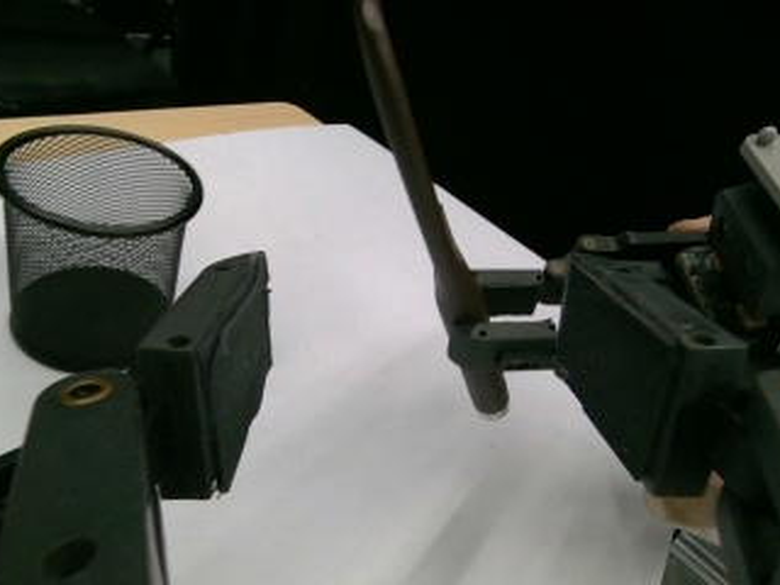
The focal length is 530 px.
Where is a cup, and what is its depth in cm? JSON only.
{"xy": [101, 191], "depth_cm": 29.5}
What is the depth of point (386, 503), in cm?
28.6
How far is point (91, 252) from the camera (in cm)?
23.0
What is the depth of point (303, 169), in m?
0.532
